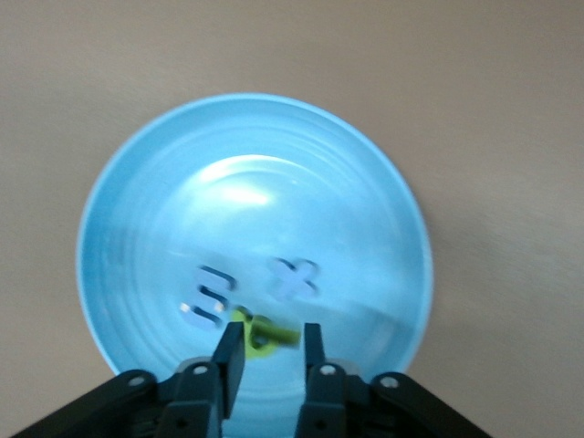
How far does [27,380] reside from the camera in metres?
0.244

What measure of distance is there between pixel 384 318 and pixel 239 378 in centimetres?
9.3

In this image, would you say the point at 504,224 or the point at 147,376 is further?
the point at 504,224

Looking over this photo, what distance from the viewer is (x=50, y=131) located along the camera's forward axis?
0.738ft

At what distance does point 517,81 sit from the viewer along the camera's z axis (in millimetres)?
199

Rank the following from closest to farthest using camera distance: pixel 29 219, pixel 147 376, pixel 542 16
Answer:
1. pixel 147 376
2. pixel 542 16
3. pixel 29 219

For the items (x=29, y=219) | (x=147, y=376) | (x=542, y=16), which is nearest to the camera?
(x=147, y=376)

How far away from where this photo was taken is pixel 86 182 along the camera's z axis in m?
0.227

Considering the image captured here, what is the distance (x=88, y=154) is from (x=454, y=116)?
226 millimetres

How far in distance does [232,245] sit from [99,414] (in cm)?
12.9

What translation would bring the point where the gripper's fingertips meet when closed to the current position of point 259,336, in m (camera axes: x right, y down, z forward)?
(-0.011, 0.007, 0.051)

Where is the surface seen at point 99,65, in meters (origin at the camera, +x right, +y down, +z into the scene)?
(-0.122, -0.098, 0.218)

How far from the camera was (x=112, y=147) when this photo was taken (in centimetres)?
22.3

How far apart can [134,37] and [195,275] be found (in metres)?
0.150

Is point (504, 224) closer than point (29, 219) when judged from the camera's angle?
Yes

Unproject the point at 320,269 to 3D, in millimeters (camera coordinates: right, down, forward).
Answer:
(16, 28, 214)

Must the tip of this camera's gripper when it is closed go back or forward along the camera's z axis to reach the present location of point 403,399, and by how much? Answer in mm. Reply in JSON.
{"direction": "back", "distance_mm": 63}

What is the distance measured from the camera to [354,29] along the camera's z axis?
20.3cm

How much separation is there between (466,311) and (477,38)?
159 millimetres

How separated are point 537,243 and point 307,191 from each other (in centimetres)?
13.9

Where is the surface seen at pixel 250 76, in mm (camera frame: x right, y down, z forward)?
(-27, -88, 211)

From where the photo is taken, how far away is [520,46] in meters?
0.197

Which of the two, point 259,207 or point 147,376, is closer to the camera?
point 147,376

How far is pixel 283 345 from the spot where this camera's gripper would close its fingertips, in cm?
5.5

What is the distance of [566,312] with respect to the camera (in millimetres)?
210

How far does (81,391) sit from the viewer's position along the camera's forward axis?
0.241m

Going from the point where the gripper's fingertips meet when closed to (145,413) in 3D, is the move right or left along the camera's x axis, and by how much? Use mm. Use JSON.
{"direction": "left", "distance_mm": 34}
